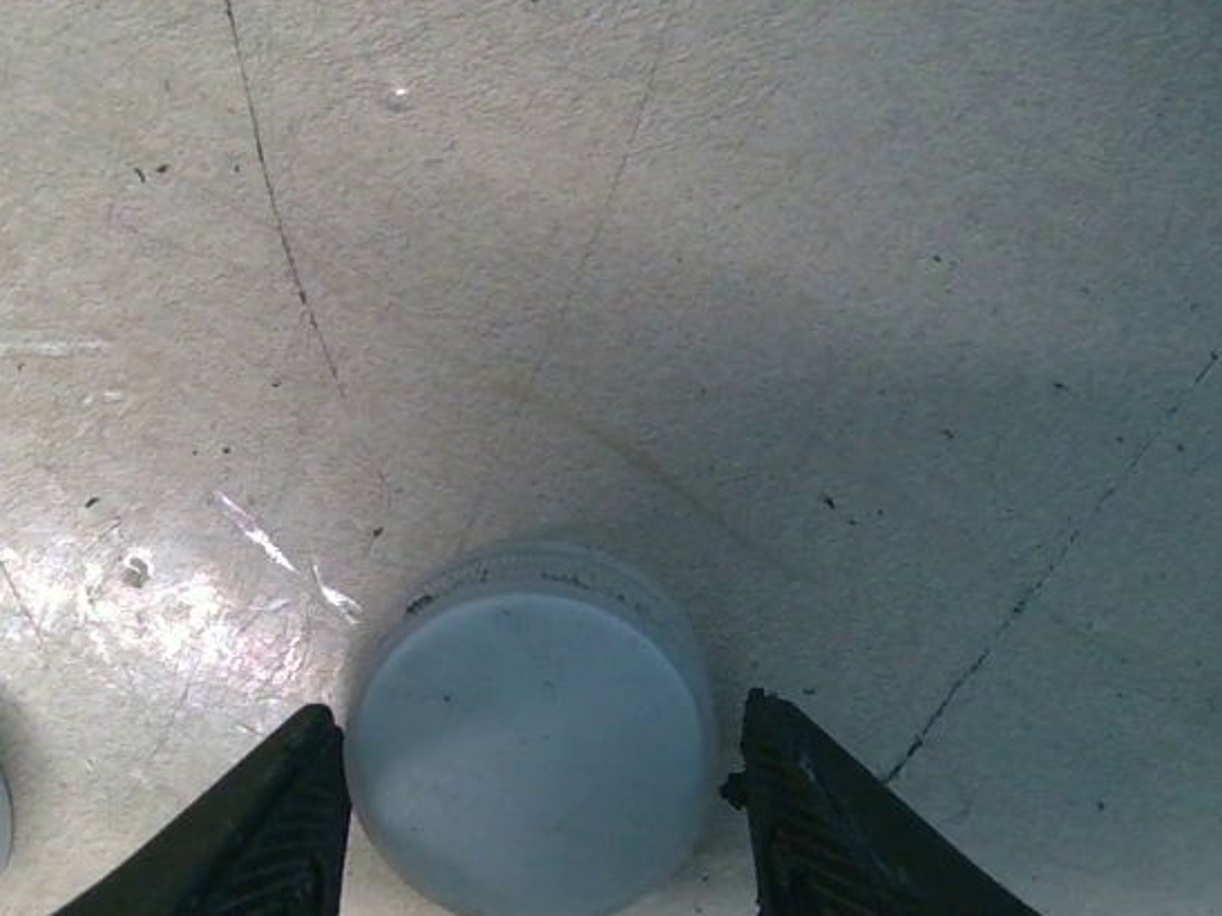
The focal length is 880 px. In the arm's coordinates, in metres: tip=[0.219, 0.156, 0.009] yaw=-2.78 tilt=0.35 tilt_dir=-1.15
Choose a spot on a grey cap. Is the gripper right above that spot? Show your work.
Grey cap: at (528, 727)
Going straight down, the gripper lands at: (545, 749)
Error right in the picture: about -0.002 m
Error up in the picture: about 0.007 m
Picture right, in the arm's axes = (cos(yaw), sin(yaw)) = (cos(-2.78), sin(-2.78)) = (-0.935, -0.354)
Picture up, in the arm's axes = (-sin(yaw), cos(yaw)) = (0.354, -0.935)
Move = error right * picture right + error up * picture up = -0.002 * (-0.935, -0.354) + 0.007 * (0.354, -0.935) = (0.004, -0.006) m
New position = tip + move = (0.219, 0.156) + (0.004, -0.006) = (0.223, 0.150) m
Distance to move = sqrt(0.004^2 + (-0.006)^2) = 0.007 m
Lined up (within 0.02 m)? 0.007 < 0.02, so yes
